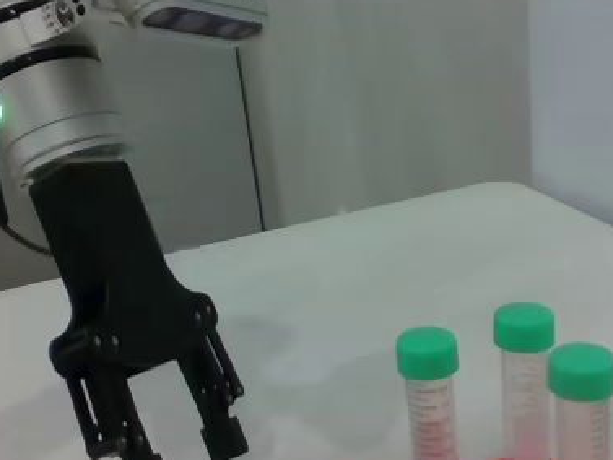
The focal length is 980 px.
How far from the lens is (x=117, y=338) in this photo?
434 mm

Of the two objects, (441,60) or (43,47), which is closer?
(43,47)

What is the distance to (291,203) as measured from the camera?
212.6 centimetres

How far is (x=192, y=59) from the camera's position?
2.22 m

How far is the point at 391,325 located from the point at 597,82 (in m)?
0.28

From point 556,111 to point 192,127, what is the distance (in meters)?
1.52

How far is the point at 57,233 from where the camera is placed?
0.44m

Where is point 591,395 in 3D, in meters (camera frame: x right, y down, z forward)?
(0.095, 0.055, 0.330)

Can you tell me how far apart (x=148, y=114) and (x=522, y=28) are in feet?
4.17

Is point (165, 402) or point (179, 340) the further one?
point (165, 402)

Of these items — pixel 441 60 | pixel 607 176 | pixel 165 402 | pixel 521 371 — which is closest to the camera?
pixel 521 371

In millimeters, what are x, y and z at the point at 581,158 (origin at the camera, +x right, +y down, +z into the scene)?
(229, -60, 822)

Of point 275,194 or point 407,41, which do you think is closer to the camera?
point 407,41

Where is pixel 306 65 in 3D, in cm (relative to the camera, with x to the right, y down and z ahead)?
(0.0, -30.6, 182.7)

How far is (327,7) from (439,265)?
1001 millimetres

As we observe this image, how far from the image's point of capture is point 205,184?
2327mm

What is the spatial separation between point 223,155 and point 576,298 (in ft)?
5.57

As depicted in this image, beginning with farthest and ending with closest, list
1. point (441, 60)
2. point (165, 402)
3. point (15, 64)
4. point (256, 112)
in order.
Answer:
point (256, 112), point (441, 60), point (165, 402), point (15, 64)

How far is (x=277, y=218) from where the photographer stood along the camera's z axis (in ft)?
7.40

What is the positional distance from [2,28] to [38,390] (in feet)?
0.91

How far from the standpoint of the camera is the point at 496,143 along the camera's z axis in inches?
48.79

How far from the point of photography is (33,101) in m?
0.43

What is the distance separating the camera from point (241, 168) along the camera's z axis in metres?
2.33
